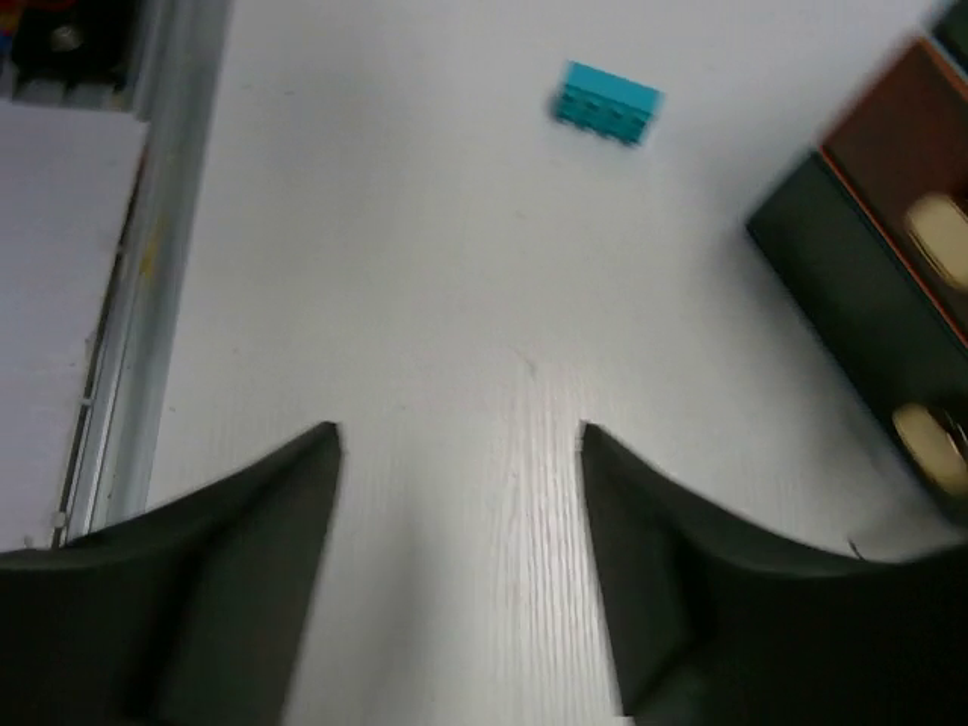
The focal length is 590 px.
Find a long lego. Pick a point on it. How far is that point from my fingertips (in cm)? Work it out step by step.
Where the fingertips would meet: pixel (459, 438), depth ≈ 14.9 cm
Long lego: pixel (616, 106), depth ≈ 37.6 cm
Forward = object depth - fingertip depth = 37.6 - 14.9 = 22.7 cm
Right of the fingertips ≈ 9.0 cm
Down from the fingertips ≈ -18.6 cm
Distance = √(forward² + right² + down²) = √(22.7² + 9.0² + (-18.6)²) = 30.7 cm
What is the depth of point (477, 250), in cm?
36.9
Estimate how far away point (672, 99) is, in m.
0.41
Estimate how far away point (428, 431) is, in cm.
33.4
